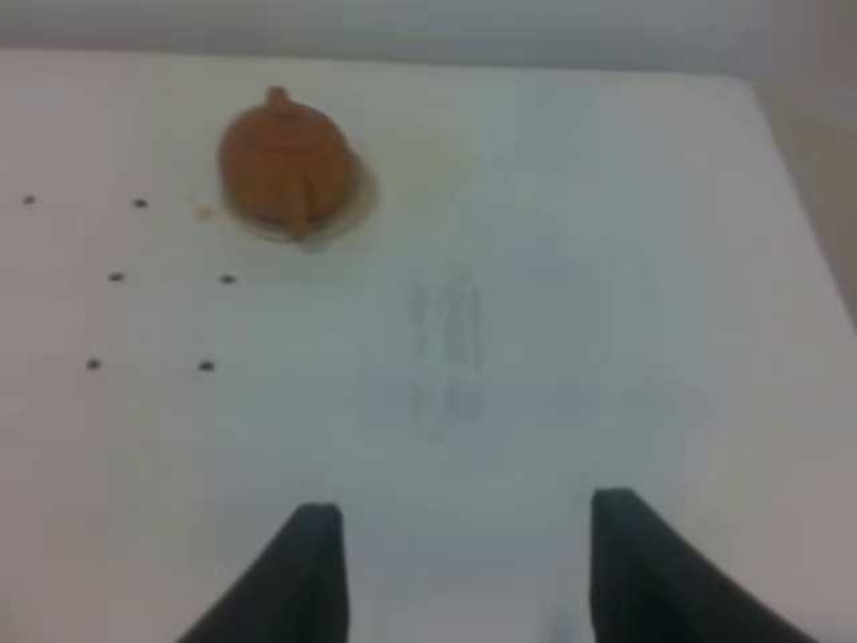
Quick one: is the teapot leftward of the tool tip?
Yes

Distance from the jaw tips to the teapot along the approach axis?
Roughly 43.2cm

